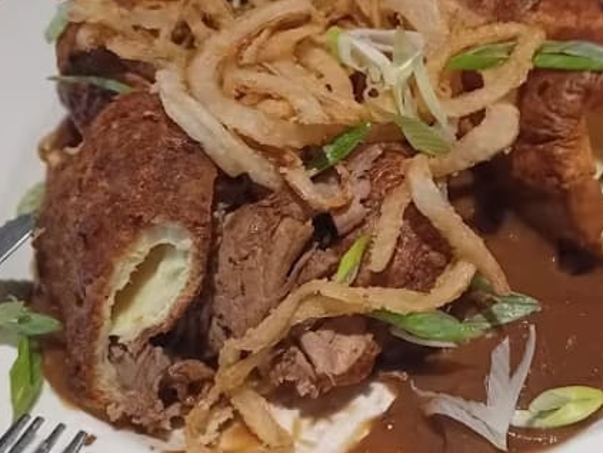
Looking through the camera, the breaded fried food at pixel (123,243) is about 42 centimeters away.
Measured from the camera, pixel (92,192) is 43 centimeters away.
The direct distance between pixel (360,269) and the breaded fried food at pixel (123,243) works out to 6 centimeters.
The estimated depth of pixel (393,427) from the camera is 42 centimeters.
